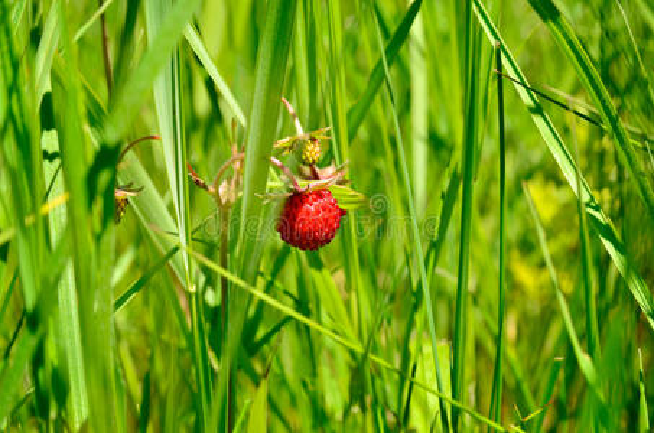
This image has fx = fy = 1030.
(1) Which is farther away in this picture, the ripe strawberry near (309, 220) or the spot at pixel (18, 132)? Answer in a sentence.
Solution: The ripe strawberry near (309, 220) sits farther back.
(2) What is the direct line distance between the ripe strawberry near (309, 220) and the green grass blade near (503, 248)? Answer in a sentence.
Solution: That's roughly 4.1 centimeters.
(3) From where this photo was taken, how far away is the spot at pixel (267, 103)? Answer in a sentence.
Solution: I'd estimate 16.8 centimeters.
(4) Based on this photo, what's the distance between the green leaf near (214, 74) and the spot at pixel (292, 228)? Tell me briefly.
Solution: approx 3.7 centimeters
(5) Hey, which is nearer the camera, the spot at pixel (80, 237) or the green leaf near (214, 74)? Answer in a sentence.
Solution: I'd say the spot at pixel (80, 237).
(6) dist the spot at pixel (267, 103) to the spot at pixel (80, 237)? Tell me briefly.
Solution: Close to 3.8 centimeters.
(7) Estimate the camera's range to the green grass blade near (503, 248). Tell me briefly.
Solution: Approximately 20.0 centimeters.
